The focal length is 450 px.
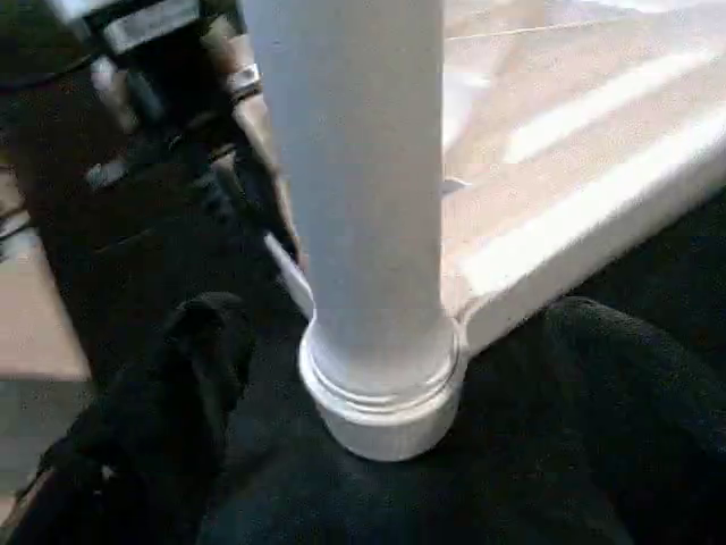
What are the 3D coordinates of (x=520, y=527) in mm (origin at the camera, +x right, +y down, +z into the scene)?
(59, 95, 165)

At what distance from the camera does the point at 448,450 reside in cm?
18.8

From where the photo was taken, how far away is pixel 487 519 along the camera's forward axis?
0.550 feet

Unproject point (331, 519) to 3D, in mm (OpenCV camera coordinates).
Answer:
(-12, 96, 173)

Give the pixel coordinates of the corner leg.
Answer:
[357, 170]

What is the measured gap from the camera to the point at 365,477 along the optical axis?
7.20 inches

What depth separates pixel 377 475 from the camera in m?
0.18

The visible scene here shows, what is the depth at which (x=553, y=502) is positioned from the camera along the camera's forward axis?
0.17 meters

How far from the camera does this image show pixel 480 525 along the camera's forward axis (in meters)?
0.17

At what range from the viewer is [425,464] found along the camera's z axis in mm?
184

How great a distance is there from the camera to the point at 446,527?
167 mm
